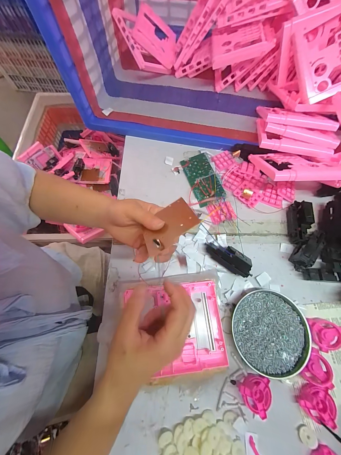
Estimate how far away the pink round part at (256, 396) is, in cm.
29.2
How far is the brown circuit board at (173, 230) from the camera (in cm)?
23.1
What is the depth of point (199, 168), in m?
0.449
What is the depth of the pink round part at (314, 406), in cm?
28.6
